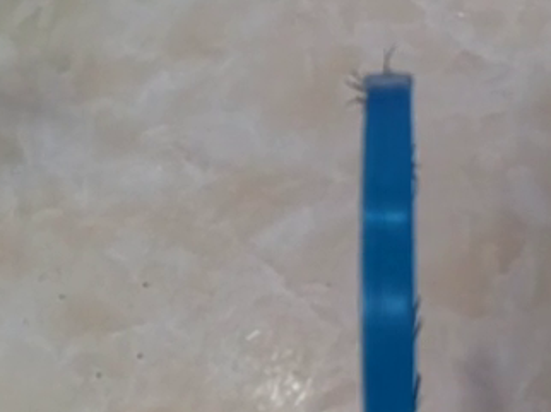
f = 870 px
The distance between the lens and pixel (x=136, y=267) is 0.31 m.
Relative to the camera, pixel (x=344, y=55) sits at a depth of 0.34 m.
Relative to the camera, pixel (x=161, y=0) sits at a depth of 0.36 m.
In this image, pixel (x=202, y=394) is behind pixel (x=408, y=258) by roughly 0.17 m.
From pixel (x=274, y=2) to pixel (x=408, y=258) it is 0.25 m.
